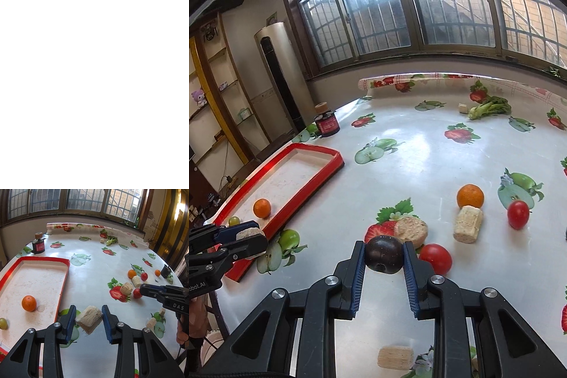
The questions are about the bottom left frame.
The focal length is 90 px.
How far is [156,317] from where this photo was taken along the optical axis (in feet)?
0.723

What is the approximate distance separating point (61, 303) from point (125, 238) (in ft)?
2.290

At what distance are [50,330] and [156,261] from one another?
720 millimetres

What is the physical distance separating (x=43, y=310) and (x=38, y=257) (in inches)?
7.50

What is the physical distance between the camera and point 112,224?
1145 millimetres

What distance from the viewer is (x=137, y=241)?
2.191 feet

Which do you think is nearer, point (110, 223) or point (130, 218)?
point (110, 223)

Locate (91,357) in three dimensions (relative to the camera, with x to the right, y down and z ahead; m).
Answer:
(-0.004, 0.142, 0.130)

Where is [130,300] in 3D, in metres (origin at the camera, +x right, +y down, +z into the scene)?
(0.107, 0.051, 0.248)

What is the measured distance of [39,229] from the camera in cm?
106.9

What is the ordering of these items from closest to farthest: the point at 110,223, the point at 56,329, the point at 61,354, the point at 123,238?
1. the point at 56,329
2. the point at 61,354
3. the point at 123,238
4. the point at 110,223

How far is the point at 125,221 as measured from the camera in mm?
1142

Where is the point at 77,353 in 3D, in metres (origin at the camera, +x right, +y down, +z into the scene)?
(-0.029, 0.134, 0.131)

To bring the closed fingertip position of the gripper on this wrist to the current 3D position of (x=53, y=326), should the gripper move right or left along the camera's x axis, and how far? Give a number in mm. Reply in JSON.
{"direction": "left", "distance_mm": 28}

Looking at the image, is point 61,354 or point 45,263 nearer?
point 61,354

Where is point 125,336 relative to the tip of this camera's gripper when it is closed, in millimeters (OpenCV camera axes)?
(35, 6, -70)

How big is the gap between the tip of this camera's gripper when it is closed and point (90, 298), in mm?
97

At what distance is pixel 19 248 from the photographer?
1217mm

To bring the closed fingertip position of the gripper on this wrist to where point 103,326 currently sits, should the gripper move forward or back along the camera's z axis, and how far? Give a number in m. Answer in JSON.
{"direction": "forward", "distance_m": 0.051}

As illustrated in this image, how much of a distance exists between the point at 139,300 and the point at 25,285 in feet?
1.145

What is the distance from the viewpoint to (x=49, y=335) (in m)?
0.057

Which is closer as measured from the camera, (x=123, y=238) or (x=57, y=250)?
(x=57, y=250)

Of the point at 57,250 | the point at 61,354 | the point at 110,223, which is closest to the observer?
the point at 61,354

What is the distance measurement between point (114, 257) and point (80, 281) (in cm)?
23.4

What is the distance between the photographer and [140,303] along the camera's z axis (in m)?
0.248

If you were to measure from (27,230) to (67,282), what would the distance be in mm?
1613

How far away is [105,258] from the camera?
1.255 feet
